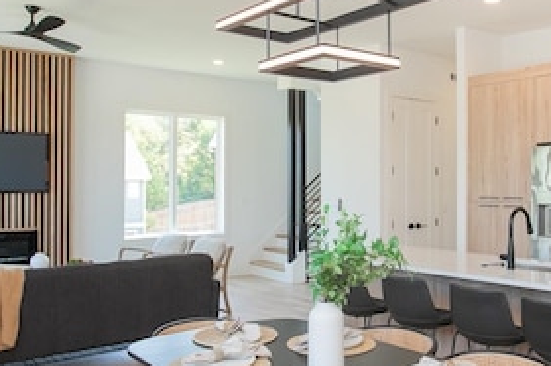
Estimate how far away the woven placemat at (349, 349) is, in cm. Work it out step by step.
Edges: (286, 345), (376, 346)
True size ≈ 37.2 cm
Size in pixels = sqrt((376 - 286)^2 + (346 - 345)^2) = 90 px
Focal length ≈ 630 px
Depth = focal length * true size / size in pixels = 630 * 37.2 / 90 = 260.4 cm
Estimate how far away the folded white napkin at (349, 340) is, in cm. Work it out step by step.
Edges: (286, 343), (366, 338)
True size ≈ 33.6 cm
Size in pixels = sqrt((366 - 286)^2 + (343 - 338)^2) = 80 px
Depth = focal length * true size / size in pixels = 630 * 33.6 / 80 = 264.6 cm
